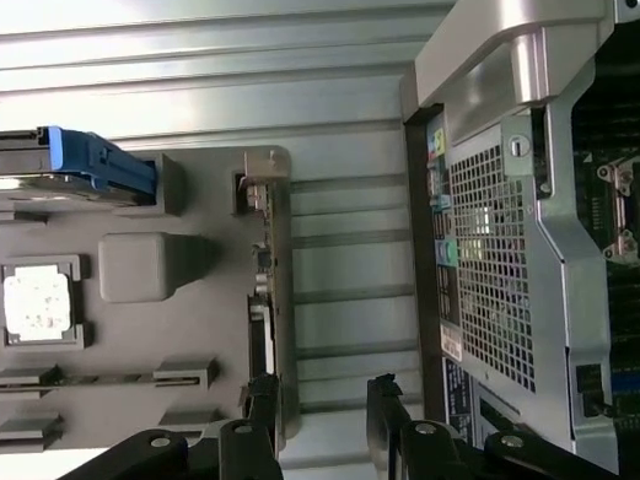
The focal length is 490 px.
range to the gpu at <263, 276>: 26.5 centimetres
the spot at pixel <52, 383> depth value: 30.8 centimetres
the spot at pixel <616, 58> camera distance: 29.4 centimetres
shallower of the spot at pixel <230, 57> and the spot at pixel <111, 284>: the spot at pixel <111, 284>
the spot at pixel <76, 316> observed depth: 32.1 centimetres
